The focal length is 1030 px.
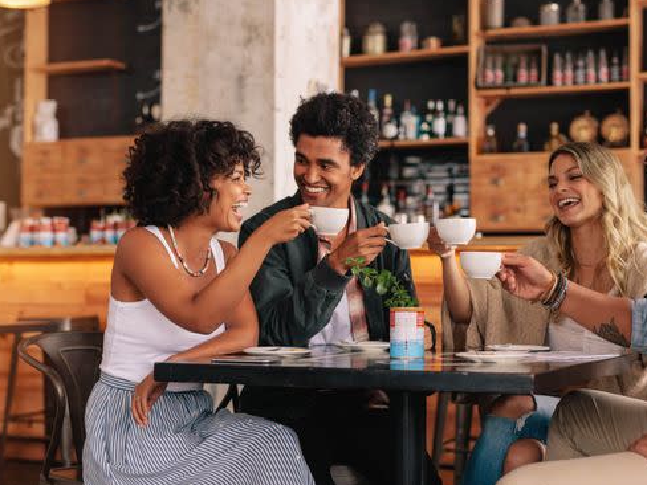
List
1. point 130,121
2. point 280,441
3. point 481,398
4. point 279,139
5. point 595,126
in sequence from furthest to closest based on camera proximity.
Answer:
1. point 130,121
2. point 595,126
3. point 279,139
4. point 481,398
5. point 280,441

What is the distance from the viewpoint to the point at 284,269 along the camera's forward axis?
280cm

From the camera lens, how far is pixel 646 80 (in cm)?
633

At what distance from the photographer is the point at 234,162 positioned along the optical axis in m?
2.43

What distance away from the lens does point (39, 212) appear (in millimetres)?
7681

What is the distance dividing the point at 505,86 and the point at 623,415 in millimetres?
4567

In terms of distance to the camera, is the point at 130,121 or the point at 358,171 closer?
the point at 358,171

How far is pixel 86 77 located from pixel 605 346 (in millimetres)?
5999

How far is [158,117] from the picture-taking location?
285 inches

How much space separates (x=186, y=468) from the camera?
81.2 inches

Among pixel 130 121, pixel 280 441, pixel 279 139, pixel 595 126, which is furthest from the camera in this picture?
pixel 130 121

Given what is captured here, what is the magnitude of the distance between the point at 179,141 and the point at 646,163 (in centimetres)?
106

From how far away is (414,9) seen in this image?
7.19 metres

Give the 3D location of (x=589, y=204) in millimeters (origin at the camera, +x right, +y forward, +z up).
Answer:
(735, 2832, 105)

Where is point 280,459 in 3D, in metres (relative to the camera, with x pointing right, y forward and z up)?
(-0.08, 2.01, -0.42)

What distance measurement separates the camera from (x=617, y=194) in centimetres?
284

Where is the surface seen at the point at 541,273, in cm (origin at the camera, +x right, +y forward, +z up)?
(50, 233, -7)

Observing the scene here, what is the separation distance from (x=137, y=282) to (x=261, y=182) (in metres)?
2.35

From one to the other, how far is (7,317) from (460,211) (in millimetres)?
3026

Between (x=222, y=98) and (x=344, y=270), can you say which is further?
(x=222, y=98)

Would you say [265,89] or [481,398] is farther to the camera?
[265,89]

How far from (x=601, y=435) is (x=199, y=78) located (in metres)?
3.18

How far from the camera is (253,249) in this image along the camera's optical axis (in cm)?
219
